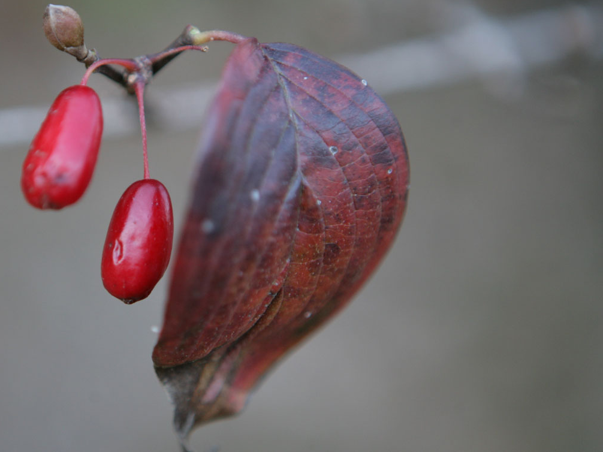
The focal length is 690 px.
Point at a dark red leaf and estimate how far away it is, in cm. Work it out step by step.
Location: (277, 222)
Edge pixels: (185, 435), (337, 64)
Size in pixels = √((337 - 185)² + (435 - 64)²) = 401 px
Physical size ≈ 4.7 cm
Depth = focal length × physical size / size in pixels = 690 × 4.7 / 401 = 8.1 cm
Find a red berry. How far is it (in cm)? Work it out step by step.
Location: (138, 241)
Edge pixels: (124, 301), (153, 179)
Size in pixels = √((153 - 124)² + (301 - 179)²) = 125 px
Physical size ≈ 1.5 cm
Depth = focal length × physical size / size in pixels = 690 × 1.5 / 125 = 8.3 cm
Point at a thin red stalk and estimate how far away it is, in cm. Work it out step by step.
Location: (142, 121)
Edge pixels: (139, 78), (147, 178)
Size in pixels = √((147 - 139)² + (178 - 78)²) = 100 px
Physical size ≈ 1.3 cm
Depth = focal length × physical size / size in pixels = 690 × 1.3 / 100 = 9.0 cm
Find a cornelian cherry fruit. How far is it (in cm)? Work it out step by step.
Location: (64, 150)
Edge pixels: (41, 207), (87, 86)
Size in pixels = √((87 - 41)² + (207 - 86)²) = 129 px
Physical size ≈ 1.4 cm
Depth = focal length × physical size / size in pixels = 690 × 1.4 / 129 = 7.5 cm
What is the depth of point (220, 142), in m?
0.065
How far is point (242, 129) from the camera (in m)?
0.068
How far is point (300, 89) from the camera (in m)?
0.081
